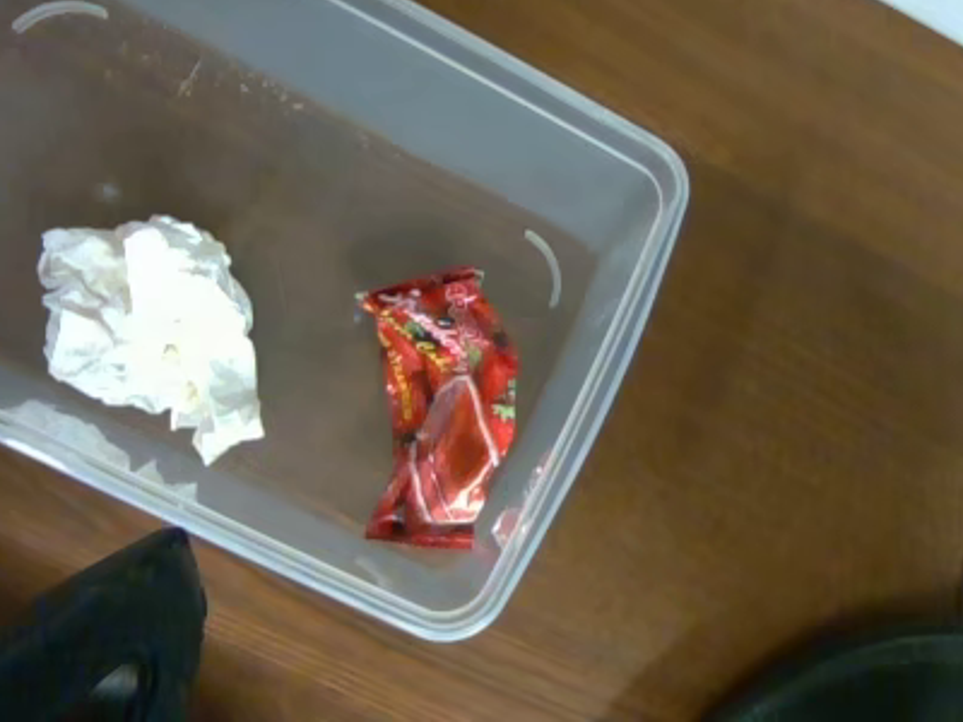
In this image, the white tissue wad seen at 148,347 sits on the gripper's left.
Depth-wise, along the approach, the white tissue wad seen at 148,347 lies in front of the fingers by 18.7 cm.
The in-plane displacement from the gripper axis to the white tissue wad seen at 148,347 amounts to 16.8 cm to the left and 7.9 cm down.
